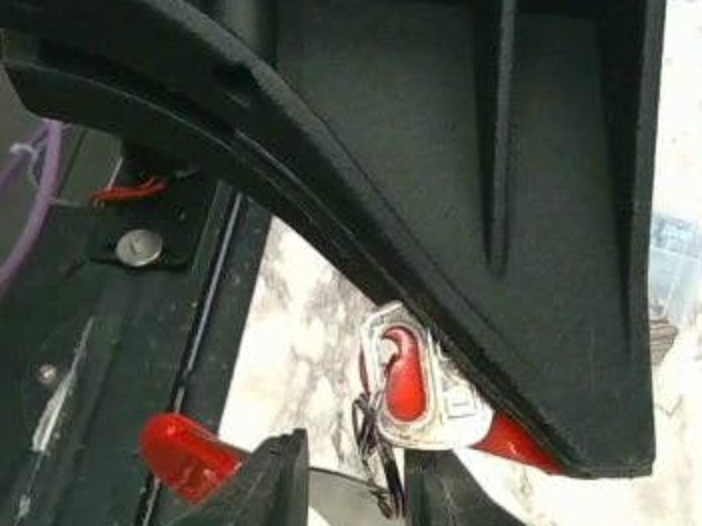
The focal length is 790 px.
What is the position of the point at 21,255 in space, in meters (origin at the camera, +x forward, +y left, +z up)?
(0.513, 0.211, 0.004)

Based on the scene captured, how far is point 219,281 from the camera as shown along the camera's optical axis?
509mm

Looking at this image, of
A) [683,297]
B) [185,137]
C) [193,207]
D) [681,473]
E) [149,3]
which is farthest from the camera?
[193,207]

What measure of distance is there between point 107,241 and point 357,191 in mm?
444

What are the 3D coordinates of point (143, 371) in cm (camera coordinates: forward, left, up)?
(46.5, 12.3, -6.4)

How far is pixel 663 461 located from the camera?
40.6cm

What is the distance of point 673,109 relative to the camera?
58.4cm

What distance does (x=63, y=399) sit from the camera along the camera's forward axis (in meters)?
0.453

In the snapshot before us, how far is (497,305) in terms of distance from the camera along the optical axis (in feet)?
0.377

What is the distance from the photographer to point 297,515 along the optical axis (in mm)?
132

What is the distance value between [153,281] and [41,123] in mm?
186

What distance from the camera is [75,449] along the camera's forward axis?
1.422 feet

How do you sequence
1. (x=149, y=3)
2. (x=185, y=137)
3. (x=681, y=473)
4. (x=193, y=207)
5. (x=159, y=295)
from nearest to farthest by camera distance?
1. (x=149, y=3)
2. (x=185, y=137)
3. (x=681, y=473)
4. (x=159, y=295)
5. (x=193, y=207)

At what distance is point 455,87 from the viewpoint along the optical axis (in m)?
0.123

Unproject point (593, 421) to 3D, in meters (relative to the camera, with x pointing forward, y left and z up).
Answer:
(0.113, -0.036, -0.023)

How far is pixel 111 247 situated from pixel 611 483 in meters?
0.343

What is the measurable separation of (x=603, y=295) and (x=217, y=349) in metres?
0.380

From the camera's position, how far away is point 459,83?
123 mm

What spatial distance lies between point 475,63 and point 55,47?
0.067 m

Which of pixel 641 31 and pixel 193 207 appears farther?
pixel 193 207

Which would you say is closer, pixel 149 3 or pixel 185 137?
pixel 149 3

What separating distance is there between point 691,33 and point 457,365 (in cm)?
61.4

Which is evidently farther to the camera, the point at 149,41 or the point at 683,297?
the point at 683,297
